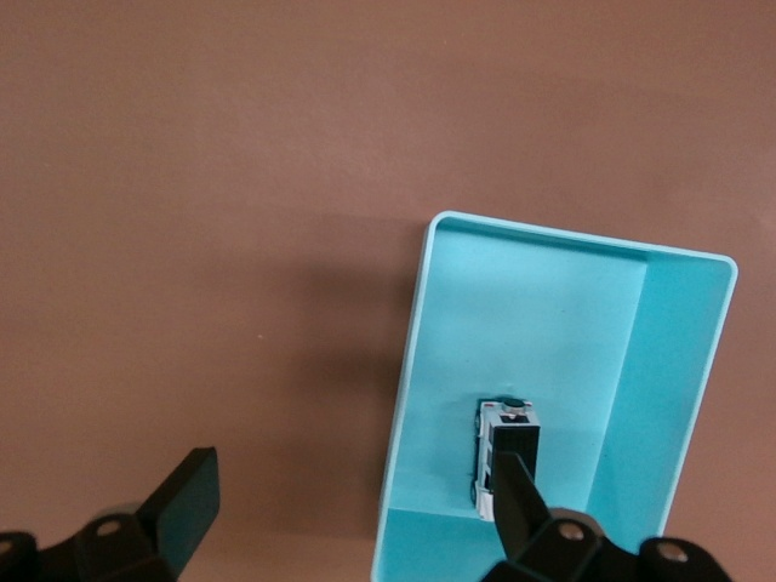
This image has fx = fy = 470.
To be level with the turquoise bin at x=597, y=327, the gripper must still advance 30.0cm.
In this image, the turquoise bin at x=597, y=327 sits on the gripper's right.
